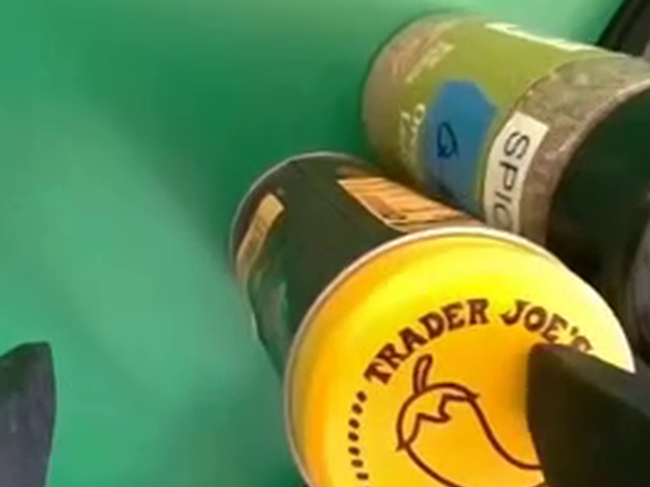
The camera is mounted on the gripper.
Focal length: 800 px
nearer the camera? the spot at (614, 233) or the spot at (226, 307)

The spot at (614, 233)

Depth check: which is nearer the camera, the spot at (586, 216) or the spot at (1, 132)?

The spot at (586, 216)

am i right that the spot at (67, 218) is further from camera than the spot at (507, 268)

Yes

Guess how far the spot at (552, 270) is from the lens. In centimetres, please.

10.9 cm

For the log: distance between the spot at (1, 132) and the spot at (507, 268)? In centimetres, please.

12.7 cm

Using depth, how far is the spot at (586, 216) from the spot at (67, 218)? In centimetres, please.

12.2 cm

